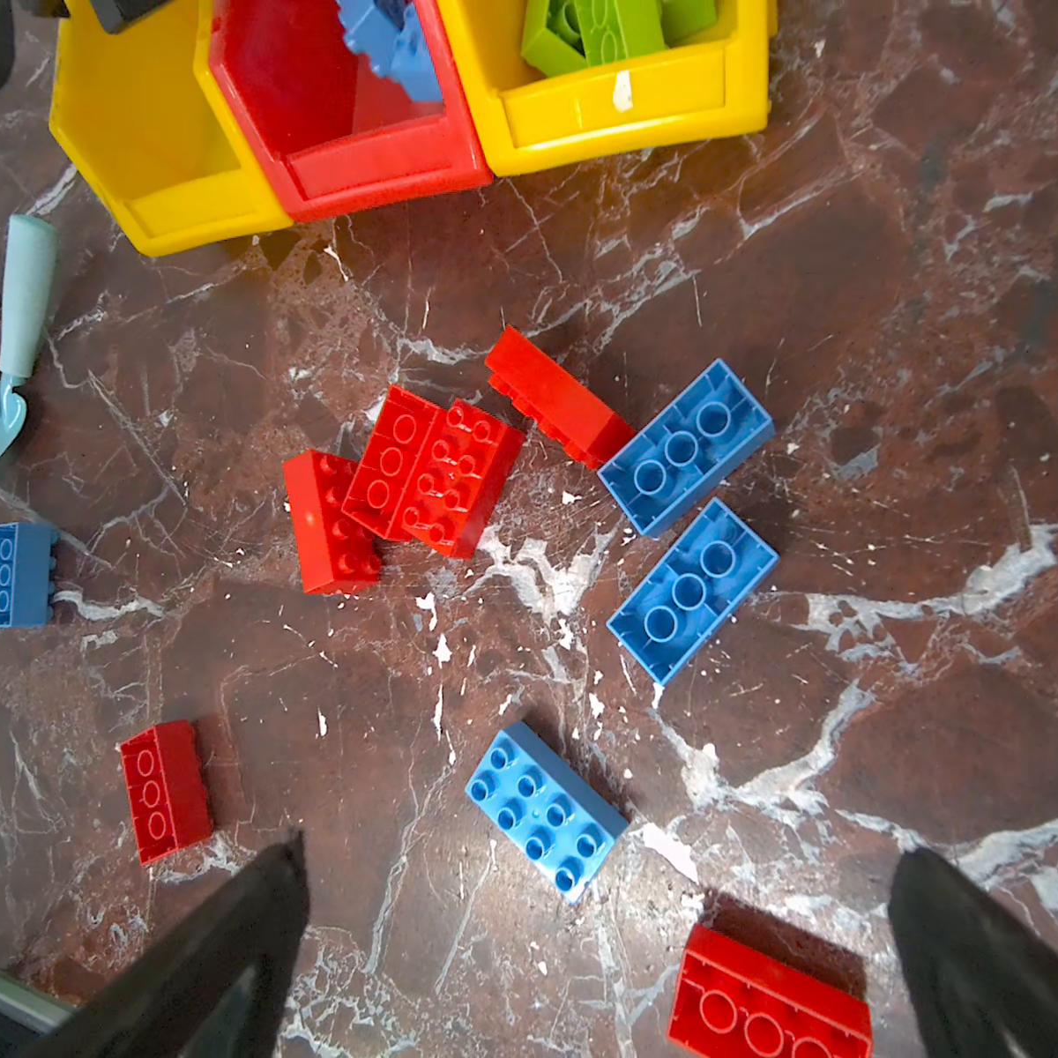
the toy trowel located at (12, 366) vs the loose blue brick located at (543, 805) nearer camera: the loose blue brick
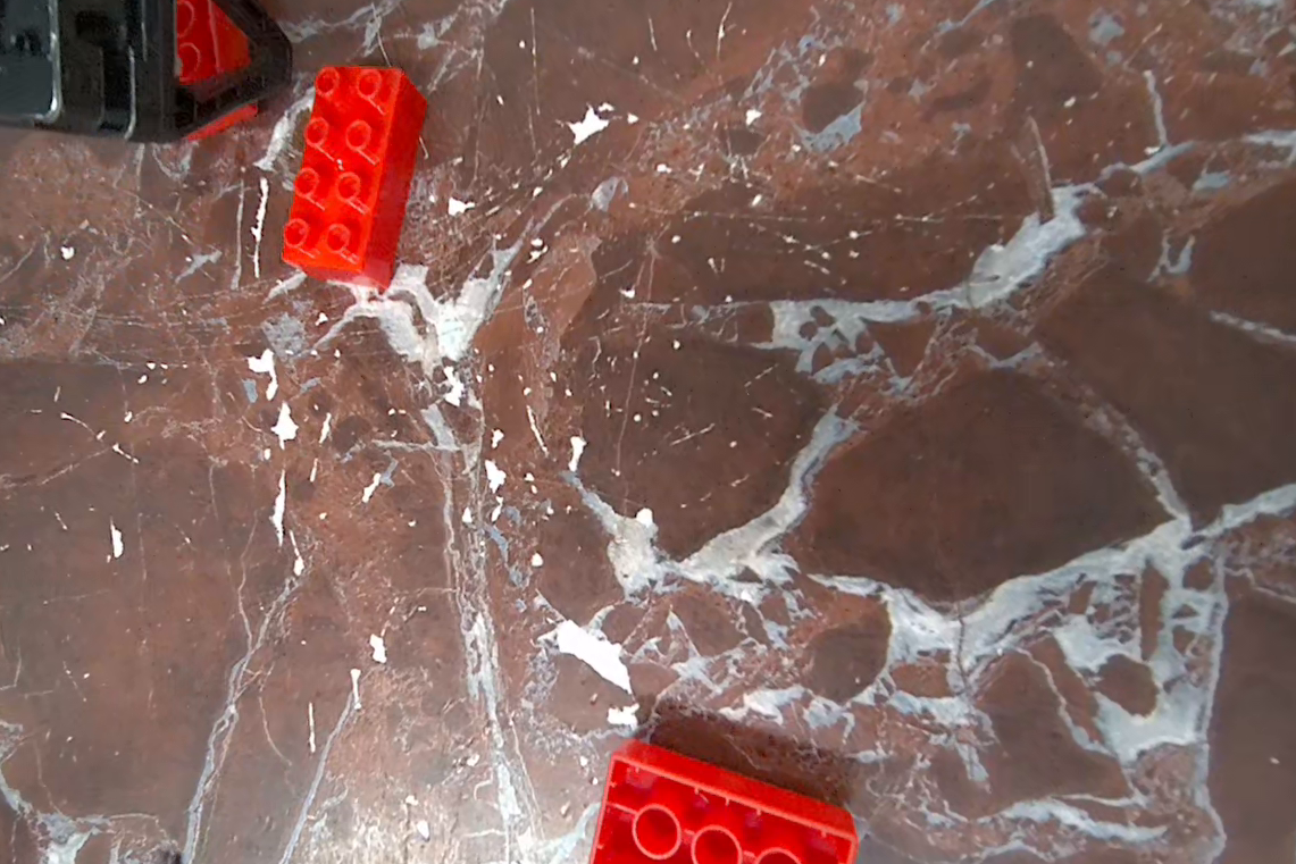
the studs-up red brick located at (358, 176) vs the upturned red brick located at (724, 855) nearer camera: the upturned red brick
